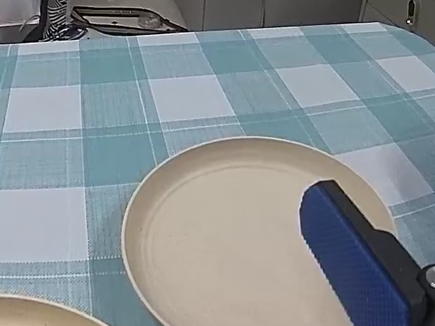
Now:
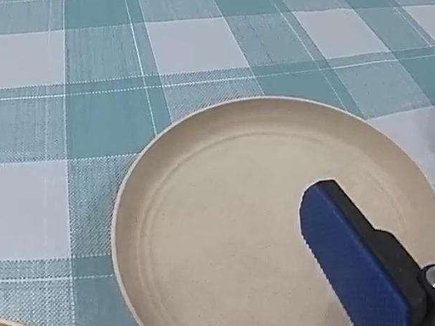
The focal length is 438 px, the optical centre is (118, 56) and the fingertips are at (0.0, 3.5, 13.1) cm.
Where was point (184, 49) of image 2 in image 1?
[180, 100]
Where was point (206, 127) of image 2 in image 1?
[198, 160]
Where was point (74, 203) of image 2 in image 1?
[91, 219]
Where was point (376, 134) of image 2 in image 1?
[342, 166]
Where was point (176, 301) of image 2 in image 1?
[179, 290]
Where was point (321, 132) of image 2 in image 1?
[293, 166]
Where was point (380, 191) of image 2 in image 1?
[361, 202]
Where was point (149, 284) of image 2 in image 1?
[155, 278]
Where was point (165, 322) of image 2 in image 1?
[169, 306]
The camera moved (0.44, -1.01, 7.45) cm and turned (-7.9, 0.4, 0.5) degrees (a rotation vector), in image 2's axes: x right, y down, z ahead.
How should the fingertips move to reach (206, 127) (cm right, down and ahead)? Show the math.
Same point in image 1: (198, 160)
Lens distortion: too large to triangulate
Estimated depth ≈ 27.5 cm
Right of the camera ≈ 5.7 cm
Down from the camera ≈ 4.6 cm
From the fingertips = (right, down, depth) - fingertips = (5.7, 4.6, 27.5) - (0.0, 3.5, 13.1) = (5.7, 1.1, 14.4) cm
Is that point where the fingertips would close? no
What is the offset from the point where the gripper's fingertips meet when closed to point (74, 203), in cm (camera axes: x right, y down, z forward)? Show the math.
Same point in image 1: (91, 219)
Lens distortion: too large to triangulate
Estimated depth ≈ 25.4 cm
Right of the camera ≈ -2.7 cm
Down from the camera ≈ 8.9 cm
From the fingertips = (right, down, depth) - fingertips = (-2.7, 8.9, 25.4) - (0.0, 3.5, 13.1) = (-2.7, 5.4, 12.3) cm
Is that point where the fingertips would close? no
